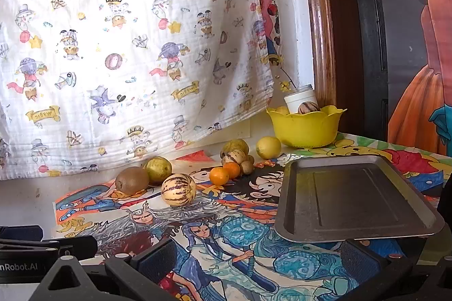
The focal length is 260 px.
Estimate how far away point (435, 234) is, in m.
0.22
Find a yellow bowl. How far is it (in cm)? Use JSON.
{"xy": [315, 129], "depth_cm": 59.5}
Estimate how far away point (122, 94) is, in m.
0.42
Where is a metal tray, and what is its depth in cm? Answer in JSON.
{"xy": [356, 197], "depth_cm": 35.5}
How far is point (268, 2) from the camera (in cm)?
63.5
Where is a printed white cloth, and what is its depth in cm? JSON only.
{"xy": [119, 55], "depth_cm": 39.1}
